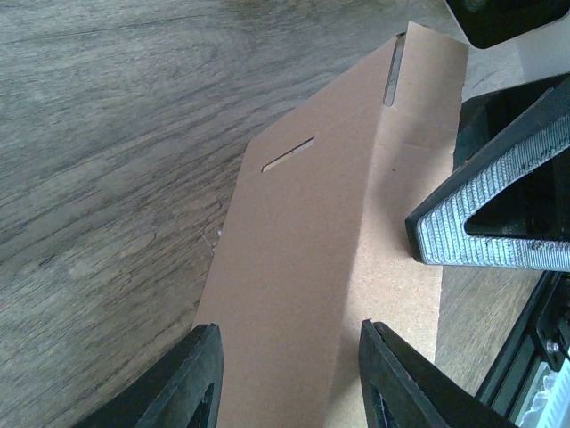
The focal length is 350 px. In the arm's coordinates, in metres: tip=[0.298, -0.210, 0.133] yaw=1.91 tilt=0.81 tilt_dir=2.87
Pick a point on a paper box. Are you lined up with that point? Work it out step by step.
Paper box: at (313, 260)
Going straight down, the gripper lands at: (177, 315)
Error right in the image ≈ 0.018 m
Error up in the image ≈ 0.024 m
Image right, in the arm's axes = (cos(yaw), sin(yaw)) = (cos(1.91), sin(1.91)) = (-0.333, 0.943)
Image up, in the arm's axes = (-sin(yaw), cos(yaw)) = (-0.943, -0.333)
Move = error right * image right + error up * image up = 0.018 * (-0.333, 0.943) + 0.024 * (-0.943, -0.333) = (-0.029, 0.009) m
Goal = tip + move = (0.298, -0.210) + (-0.029, 0.009) = (0.269, -0.201) m
Distance to move = sqrt((-0.029)^2 + 0.009^2) = 0.030 m
Lined up (within 0.02 m)? 0.030 >= 0.02, so no
